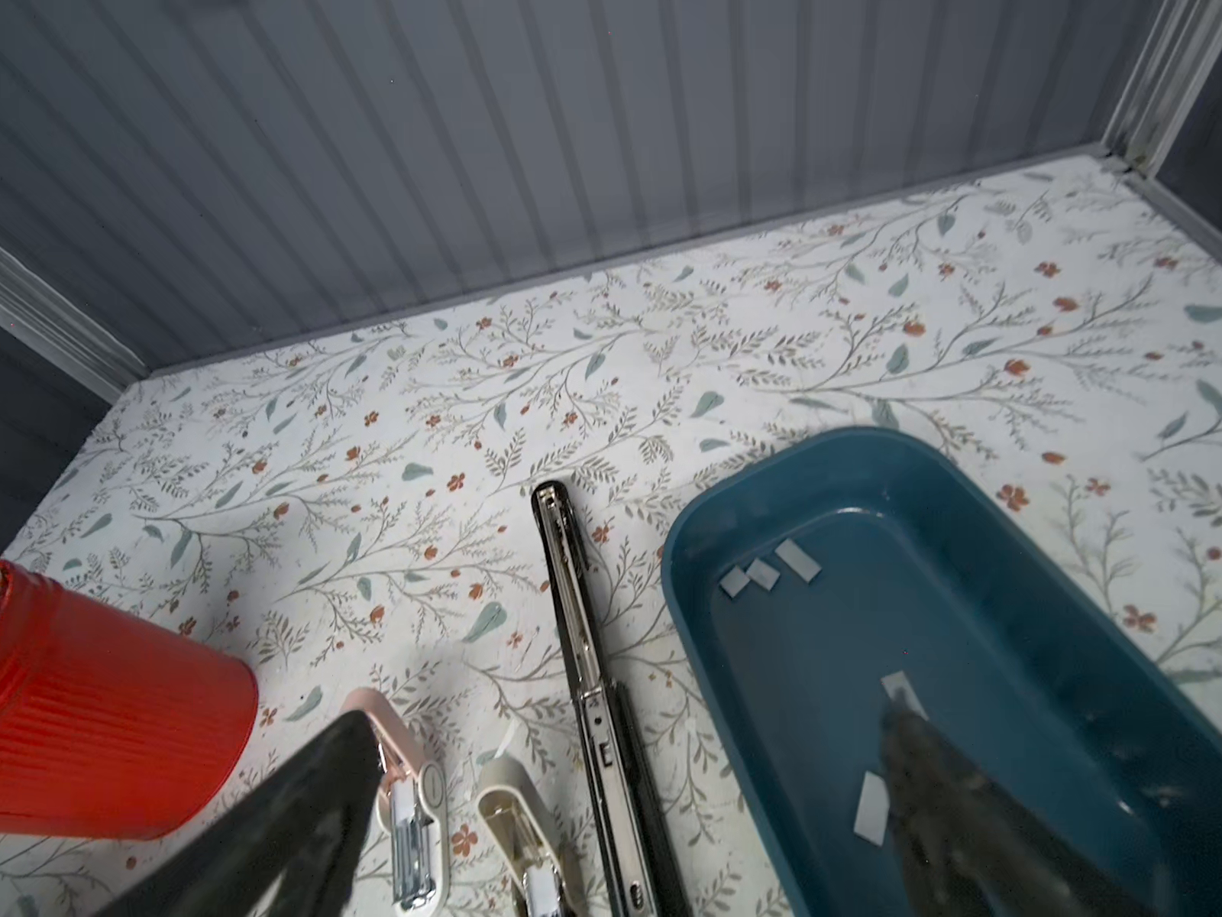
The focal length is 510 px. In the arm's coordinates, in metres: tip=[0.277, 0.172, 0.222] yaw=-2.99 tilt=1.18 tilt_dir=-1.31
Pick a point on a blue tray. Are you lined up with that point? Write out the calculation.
Blue tray: at (996, 635)
Going straight down, the gripper lands at: (732, 847)
Offset right in the image ≈ 0.149 m
Offset up in the image ≈ 0.079 m
Image right, in the arm's axes = (cos(yaw), sin(yaw)) = (cos(-2.99), sin(-2.99)) = (-0.989, -0.151)
Image up, in the arm's axes = (-sin(yaw), cos(yaw)) = (0.151, -0.989)
Move = offset right · image right + offset up · image up = 0.149 · (-0.989, -0.151) + 0.079 · (0.151, -0.989) = (-0.135, -0.101) m
Goal = tip + move = (0.277, 0.172) + (-0.135, -0.101) = (0.142, 0.071) m
Length of the move = √((-0.135)² + (-0.101)²) = 0.169 m
Lined up (within 0.02 m)? 0.169 ≥ 0.02, so no
